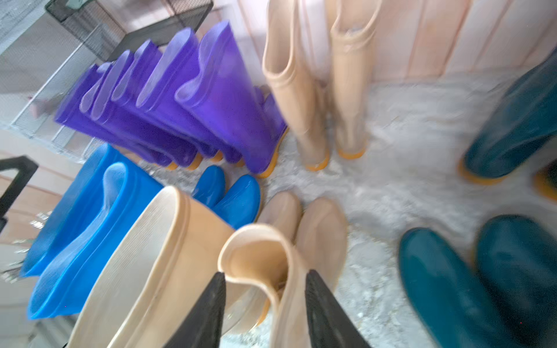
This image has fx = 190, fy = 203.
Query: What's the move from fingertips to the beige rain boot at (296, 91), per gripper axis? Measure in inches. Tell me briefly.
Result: Should be 1.3 inches right, 2.5 inches up and 7.3 inches forward.
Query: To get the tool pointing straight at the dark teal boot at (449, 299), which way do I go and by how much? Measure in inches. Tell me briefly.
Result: 8.7 inches right and 5.8 inches down.
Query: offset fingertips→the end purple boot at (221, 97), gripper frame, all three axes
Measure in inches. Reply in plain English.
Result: 2.7 inches left, 2.0 inches up and 9.3 inches forward from the fingertips.
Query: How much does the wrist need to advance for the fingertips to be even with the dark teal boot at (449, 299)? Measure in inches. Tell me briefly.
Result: 3.4 inches or so.
